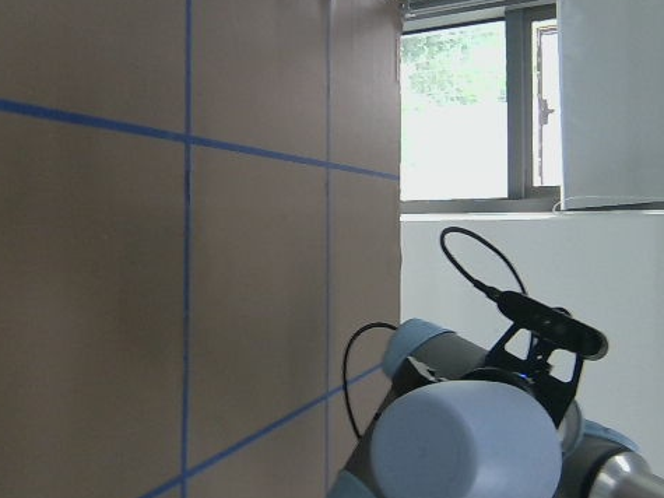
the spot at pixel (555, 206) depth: 100.2 inches.
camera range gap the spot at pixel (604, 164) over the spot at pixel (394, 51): 40.0 inches.
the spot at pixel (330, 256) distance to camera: 44.6 inches.
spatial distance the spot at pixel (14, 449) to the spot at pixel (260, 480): 17.6 inches.
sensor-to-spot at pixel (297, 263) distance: 40.0 inches.
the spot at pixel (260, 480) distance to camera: 36.5 inches.
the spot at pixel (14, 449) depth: 21.3 inches.
